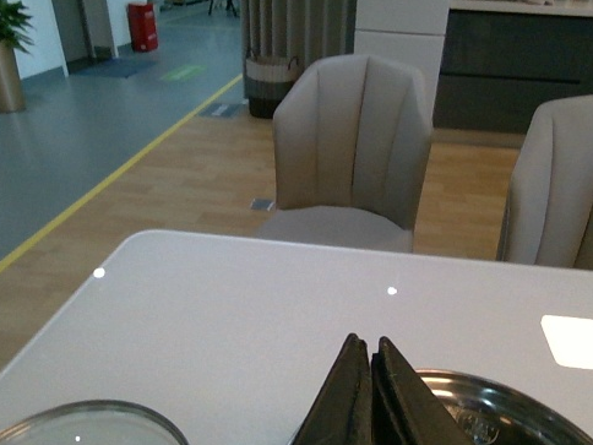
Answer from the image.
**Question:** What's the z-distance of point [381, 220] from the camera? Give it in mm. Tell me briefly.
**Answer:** The depth of point [381, 220] is 1568 millimeters.

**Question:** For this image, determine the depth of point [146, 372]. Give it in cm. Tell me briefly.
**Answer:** The camera sees point [146, 372] at a depth of 58 centimeters.

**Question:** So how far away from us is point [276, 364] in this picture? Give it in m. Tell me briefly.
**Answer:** Measured from the camera, point [276, 364] is 0.58 meters away.

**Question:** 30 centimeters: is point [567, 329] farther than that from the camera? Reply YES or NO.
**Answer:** YES

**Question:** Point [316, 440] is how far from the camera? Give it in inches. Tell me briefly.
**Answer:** Point [316, 440] sits 3 inches from the camera.

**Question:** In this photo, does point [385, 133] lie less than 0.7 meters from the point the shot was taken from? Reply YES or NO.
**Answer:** NO

